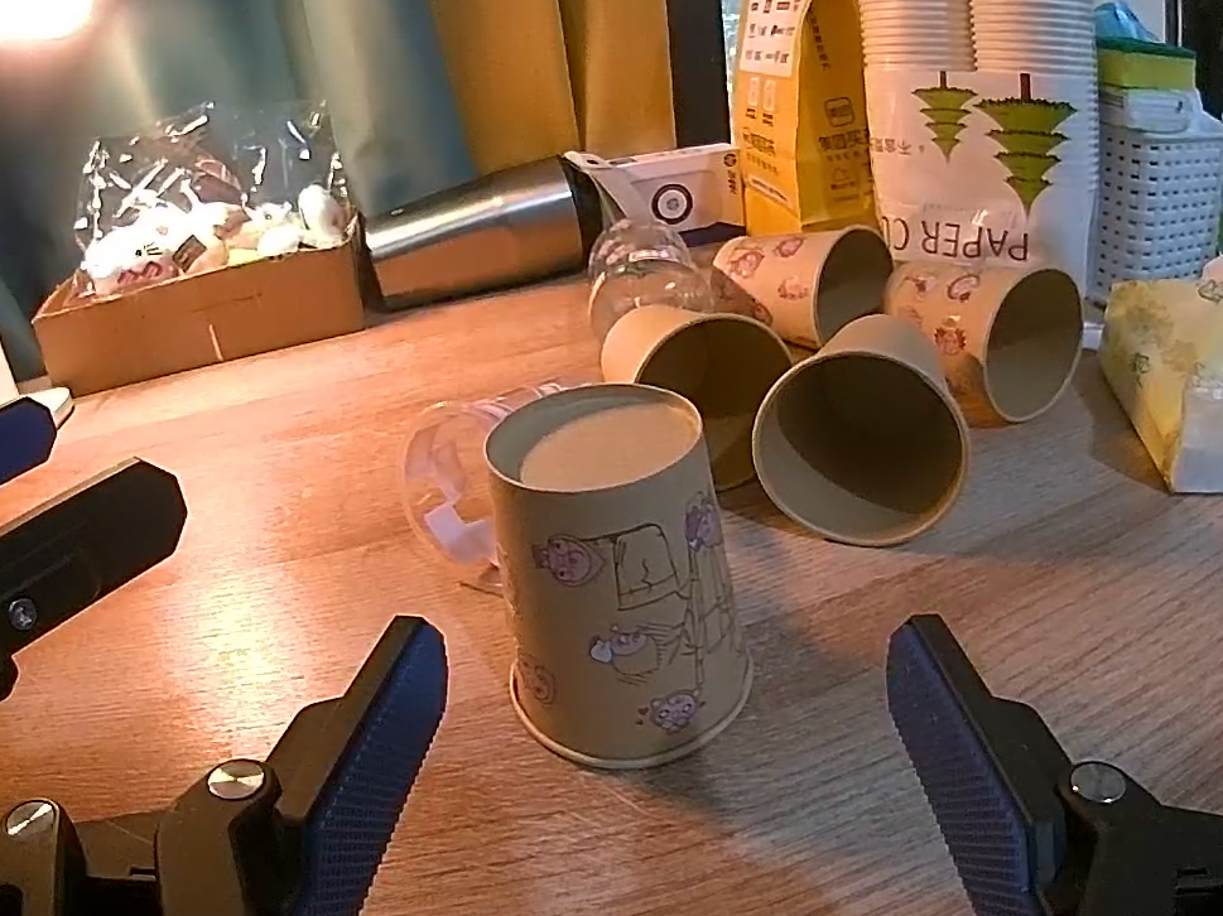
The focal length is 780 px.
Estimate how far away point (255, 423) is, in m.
0.396
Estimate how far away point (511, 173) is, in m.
0.539
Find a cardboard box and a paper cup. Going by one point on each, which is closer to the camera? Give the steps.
Cardboard box: at (302, 295), depth ≈ 48.7 cm
Paper cup: at (631, 660), depth ≈ 18.1 cm
Compare the depths: 18.1 < 48.7
Closer: paper cup
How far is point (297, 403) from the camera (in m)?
0.417
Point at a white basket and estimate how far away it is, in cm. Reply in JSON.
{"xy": [1158, 187], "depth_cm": 37.1}
